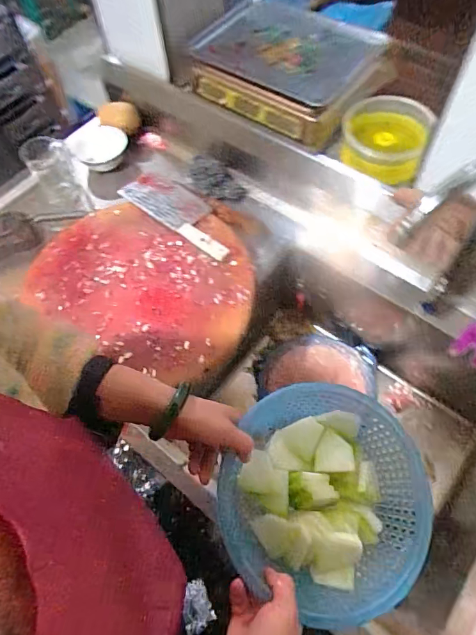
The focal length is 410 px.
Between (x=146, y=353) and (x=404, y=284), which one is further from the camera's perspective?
(x=404, y=284)

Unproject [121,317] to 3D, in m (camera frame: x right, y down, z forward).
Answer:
(-0.203, 0.001, 0.723)

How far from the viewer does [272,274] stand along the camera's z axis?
887 millimetres

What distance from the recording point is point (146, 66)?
0.920m

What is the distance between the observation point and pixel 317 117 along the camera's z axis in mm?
779

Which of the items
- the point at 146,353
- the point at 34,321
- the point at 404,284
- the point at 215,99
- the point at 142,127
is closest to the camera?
the point at 34,321

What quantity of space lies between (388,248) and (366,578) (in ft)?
1.770

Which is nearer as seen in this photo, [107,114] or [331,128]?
[331,128]

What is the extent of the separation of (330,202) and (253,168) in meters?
0.191

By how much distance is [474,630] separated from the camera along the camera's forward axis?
1.731ft

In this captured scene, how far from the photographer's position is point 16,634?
0.720ft

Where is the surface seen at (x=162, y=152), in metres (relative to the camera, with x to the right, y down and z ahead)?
(-0.182, -0.399, 1.004)

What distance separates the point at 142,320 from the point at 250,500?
0.353 m

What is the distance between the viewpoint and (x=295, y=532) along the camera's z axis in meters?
0.495

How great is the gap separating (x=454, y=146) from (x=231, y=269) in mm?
408

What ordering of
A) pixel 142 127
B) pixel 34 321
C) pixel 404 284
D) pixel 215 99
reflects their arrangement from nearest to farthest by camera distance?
pixel 34 321 < pixel 404 284 < pixel 215 99 < pixel 142 127

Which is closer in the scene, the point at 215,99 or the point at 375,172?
the point at 375,172

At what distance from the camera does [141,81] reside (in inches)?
37.15

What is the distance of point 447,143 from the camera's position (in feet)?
2.113

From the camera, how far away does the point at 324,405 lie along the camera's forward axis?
0.542 m

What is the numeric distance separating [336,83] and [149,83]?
414mm

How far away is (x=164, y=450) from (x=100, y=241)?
41.9 cm

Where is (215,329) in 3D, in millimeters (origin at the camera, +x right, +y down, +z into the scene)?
(-37, 21, 703)
